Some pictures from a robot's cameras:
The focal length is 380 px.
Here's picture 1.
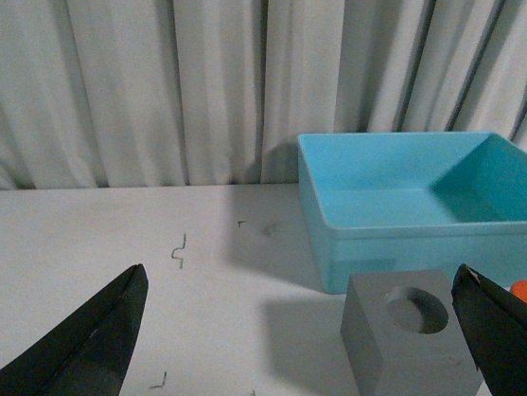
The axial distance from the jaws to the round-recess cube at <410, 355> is 0.098 meters.
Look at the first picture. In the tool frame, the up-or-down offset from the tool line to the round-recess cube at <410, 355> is 0.171 meters down.
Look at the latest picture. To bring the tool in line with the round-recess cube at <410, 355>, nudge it right.
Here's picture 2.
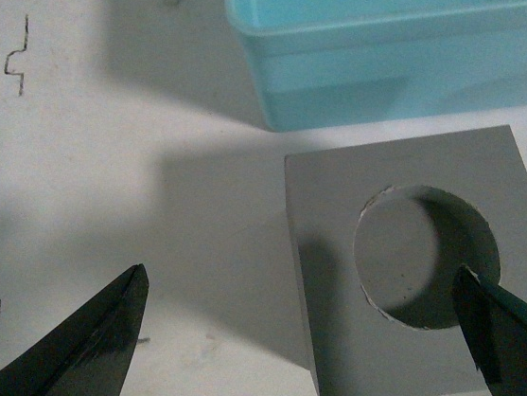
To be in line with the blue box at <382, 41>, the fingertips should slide 0.040 meters to the right.
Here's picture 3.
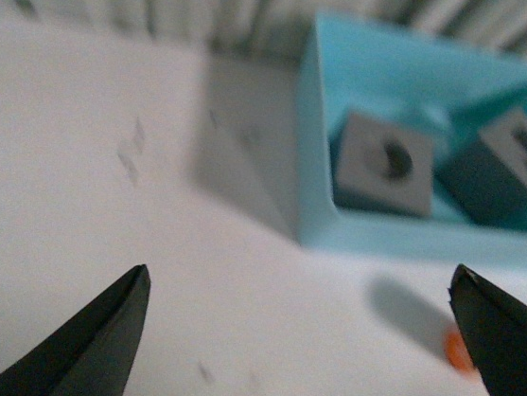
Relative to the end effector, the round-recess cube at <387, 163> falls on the right.
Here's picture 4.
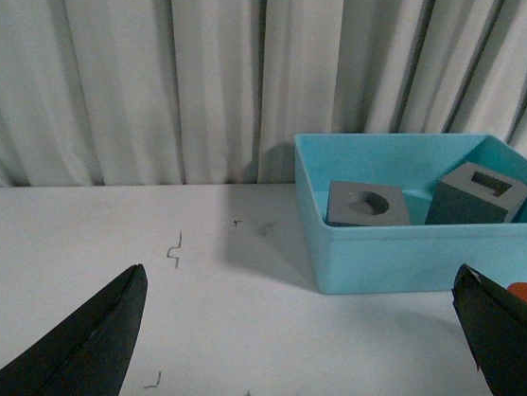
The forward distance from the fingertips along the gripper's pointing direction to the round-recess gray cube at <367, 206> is 0.315 meters.
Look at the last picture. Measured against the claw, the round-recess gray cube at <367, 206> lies right.
